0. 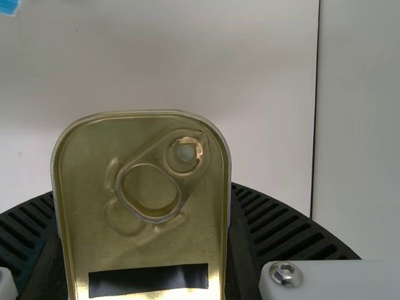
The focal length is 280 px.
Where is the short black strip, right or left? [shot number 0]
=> Left.
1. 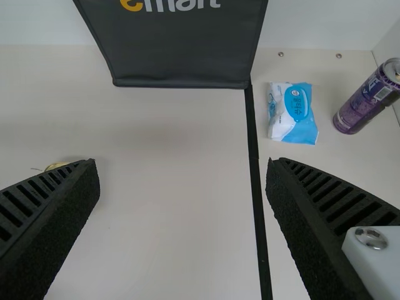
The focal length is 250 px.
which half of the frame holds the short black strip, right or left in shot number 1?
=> Right.
